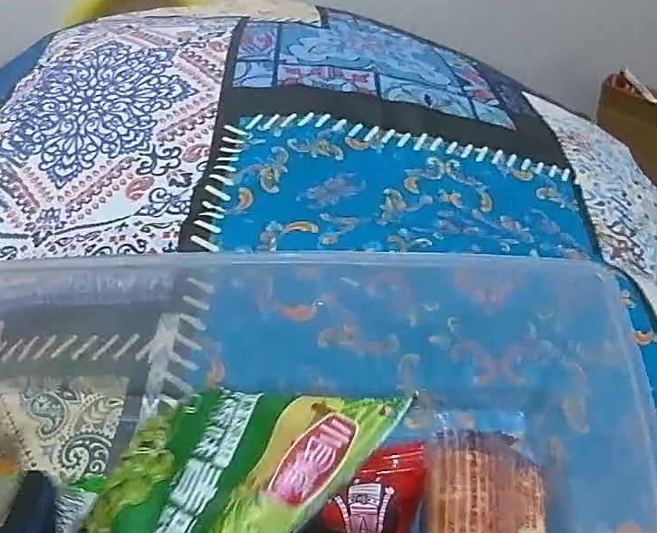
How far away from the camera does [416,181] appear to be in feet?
1.002

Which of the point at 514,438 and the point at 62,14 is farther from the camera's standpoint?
the point at 62,14

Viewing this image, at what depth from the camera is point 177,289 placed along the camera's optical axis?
23.7cm

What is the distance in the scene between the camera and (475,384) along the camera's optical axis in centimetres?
20.3

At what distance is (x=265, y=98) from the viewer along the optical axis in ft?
1.095

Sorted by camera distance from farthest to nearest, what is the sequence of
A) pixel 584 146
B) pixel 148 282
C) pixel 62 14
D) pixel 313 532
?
pixel 62 14
pixel 584 146
pixel 148 282
pixel 313 532

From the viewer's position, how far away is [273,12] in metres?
0.464

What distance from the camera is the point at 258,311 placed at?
226 mm

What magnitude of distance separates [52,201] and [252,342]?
163mm

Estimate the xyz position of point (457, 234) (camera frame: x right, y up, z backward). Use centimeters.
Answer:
(6.6, 1.7, -27.8)

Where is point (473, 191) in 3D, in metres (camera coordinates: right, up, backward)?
(0.084, 0.044, -0.308)

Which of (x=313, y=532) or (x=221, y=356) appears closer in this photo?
(x=313, y=532)

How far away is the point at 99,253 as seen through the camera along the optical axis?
250 mm

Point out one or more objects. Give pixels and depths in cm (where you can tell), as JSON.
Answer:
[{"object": "patchwork quilt", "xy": [400, 190], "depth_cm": 29.6}, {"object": "clear plastic bin", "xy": [614, 406]}]

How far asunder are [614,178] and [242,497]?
0.362m

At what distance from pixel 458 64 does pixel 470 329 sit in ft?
0.951

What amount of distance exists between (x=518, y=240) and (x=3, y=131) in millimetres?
319

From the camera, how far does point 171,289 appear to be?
237 millimetres
